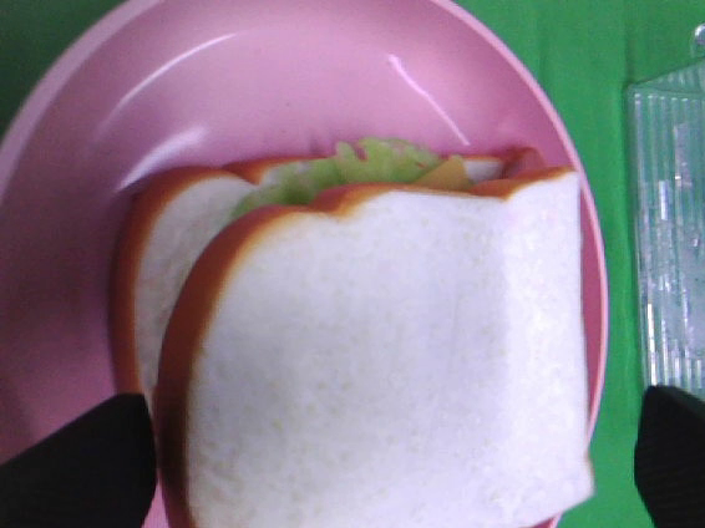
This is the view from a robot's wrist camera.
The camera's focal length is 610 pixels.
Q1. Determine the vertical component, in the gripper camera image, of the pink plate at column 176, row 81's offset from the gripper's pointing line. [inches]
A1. 2.4 up

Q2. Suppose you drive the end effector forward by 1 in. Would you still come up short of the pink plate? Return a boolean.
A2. true

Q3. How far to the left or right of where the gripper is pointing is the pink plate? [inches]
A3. 2.2 left

